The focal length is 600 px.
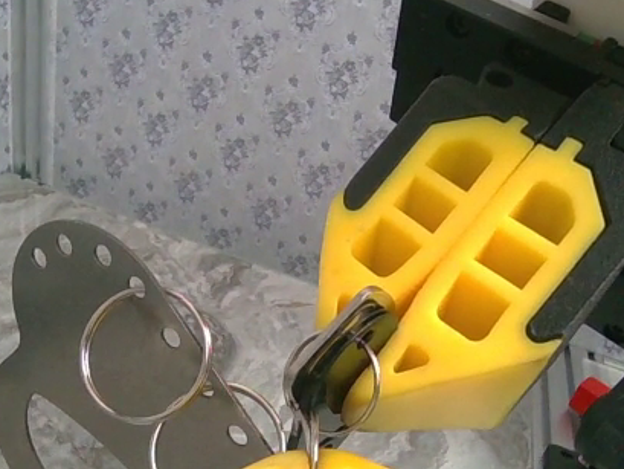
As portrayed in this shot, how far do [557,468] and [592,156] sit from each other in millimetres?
452

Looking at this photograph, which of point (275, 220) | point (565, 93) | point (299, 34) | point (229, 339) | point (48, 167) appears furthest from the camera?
point (48, 167)

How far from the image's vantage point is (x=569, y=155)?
0.117 metres

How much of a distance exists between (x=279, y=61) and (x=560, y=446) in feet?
1.687

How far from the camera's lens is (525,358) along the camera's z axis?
104mm

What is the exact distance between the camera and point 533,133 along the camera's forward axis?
121 millimetres

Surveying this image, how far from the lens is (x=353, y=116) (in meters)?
0.724

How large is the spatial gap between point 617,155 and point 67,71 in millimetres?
831

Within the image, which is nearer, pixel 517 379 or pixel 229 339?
pixel 517 379

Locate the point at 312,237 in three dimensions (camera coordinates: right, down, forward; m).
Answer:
(-0.001, 0.005, 0.796)

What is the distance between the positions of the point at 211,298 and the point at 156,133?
28.4 centimetres

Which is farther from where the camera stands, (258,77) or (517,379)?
(258,77)

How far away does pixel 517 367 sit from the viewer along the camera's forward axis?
0.105 metres

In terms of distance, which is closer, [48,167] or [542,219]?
[542,219]

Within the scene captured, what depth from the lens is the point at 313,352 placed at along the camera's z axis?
10.0cm

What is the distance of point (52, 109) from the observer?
84.5 cm

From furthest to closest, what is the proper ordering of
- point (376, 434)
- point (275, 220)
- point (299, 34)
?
point (275, 220) → point (299, 34) → point (376, 434)

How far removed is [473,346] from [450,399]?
0.012 m

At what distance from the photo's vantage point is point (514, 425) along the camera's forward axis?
568 millimetres

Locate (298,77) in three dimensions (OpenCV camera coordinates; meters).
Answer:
(-0.017, -0.188, 0.728)

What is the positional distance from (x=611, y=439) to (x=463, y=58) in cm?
34.6

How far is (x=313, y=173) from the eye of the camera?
30.06 inches

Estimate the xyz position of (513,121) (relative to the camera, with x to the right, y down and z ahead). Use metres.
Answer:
(0.041, -0.023, 0.123)
